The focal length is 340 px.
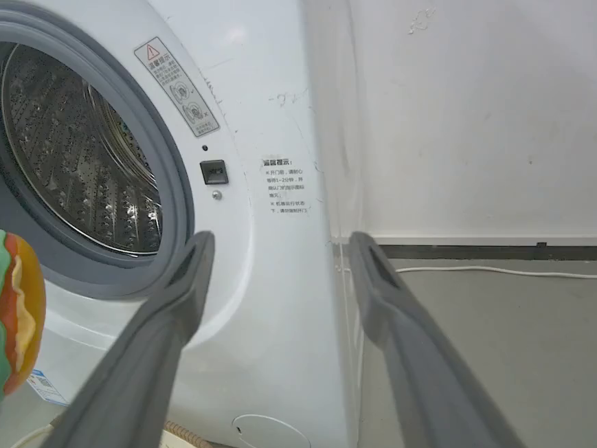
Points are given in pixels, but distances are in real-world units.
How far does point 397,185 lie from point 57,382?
2.522ft

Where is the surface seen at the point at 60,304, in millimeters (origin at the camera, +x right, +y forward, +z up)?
(-346, 456, -116)

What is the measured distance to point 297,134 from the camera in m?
0.26

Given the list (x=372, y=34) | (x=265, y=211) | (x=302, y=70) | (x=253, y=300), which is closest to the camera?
(x=302, y=70)

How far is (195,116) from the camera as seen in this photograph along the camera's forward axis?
11.40 inches

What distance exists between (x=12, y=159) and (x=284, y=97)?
44.5 centimetres

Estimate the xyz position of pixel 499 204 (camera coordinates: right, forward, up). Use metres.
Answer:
(0.427, 0.748, 0.041)

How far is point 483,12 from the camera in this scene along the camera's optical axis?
60.6 centimetres

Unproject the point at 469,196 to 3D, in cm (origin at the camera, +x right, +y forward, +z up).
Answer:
(36.6, 75.4, 5.8)

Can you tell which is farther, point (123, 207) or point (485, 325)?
point (485, 325)

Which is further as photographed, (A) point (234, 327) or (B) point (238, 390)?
(B) point (238, 390)

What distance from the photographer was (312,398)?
400 millimetres

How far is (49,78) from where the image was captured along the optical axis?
15.86 inches

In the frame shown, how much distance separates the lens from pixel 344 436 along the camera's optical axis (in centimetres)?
43.0

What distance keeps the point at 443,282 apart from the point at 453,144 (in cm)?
31.4

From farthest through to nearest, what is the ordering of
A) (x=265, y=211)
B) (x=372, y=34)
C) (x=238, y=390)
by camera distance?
(x=372, y=34) → (x=238, y=390) → (x=265, y=211)

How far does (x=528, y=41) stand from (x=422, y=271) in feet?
1.61

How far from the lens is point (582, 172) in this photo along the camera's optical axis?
692 millimetres

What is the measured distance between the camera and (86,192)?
18.77 inches

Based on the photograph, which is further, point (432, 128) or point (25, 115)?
point (432, 128)

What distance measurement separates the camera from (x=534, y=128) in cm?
67.5

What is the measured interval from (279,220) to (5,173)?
432 mm

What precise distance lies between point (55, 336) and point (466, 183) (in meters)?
0.81
